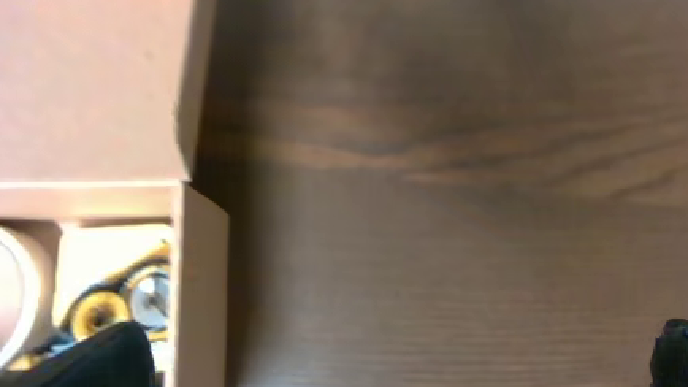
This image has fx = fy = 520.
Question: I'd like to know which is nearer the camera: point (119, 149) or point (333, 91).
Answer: Point (119, 149)

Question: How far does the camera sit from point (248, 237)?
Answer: Approx. 328 mm

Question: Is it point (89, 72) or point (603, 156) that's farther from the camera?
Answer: Point (603, 156)

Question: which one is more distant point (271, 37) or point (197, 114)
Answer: Point (271, 37)

